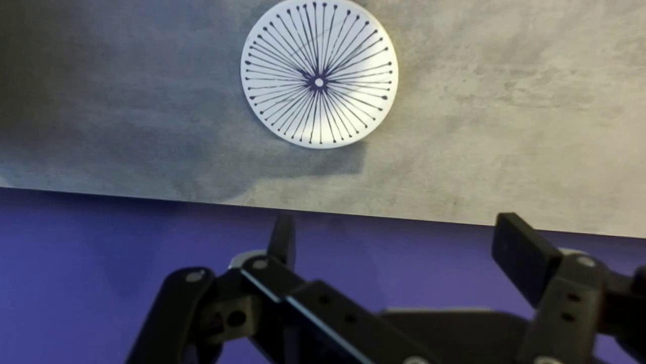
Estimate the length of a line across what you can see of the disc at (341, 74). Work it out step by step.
True span ~ 10.4 cm
Edge pixels: (240, 74), (398, 74)
Span in the image = 398 - 240 = 158 px
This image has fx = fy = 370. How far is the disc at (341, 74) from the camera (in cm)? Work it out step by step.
Depth = focal length * true span / span in the image = 370 * 10.4 / 158 = 24.4 cm
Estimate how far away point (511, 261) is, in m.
0.144
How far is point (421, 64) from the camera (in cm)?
24.1
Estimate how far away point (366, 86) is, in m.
0.244
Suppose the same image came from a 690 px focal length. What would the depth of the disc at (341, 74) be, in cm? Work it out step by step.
Depth = focal length * true span / span in the image = 690 * 10.4 / 158 = 45.4 cm
